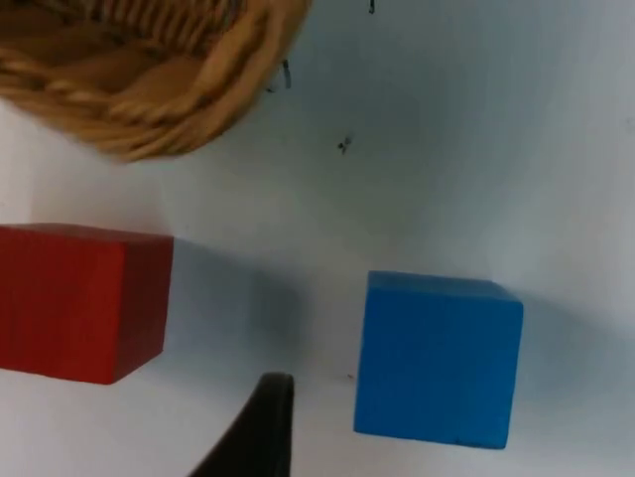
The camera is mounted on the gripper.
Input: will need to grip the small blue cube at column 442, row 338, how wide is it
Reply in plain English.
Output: Around 0.049 m across.
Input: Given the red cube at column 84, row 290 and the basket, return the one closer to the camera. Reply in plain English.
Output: Looks like the red cube.
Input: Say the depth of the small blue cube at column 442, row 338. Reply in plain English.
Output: Approximately 0.195 m.
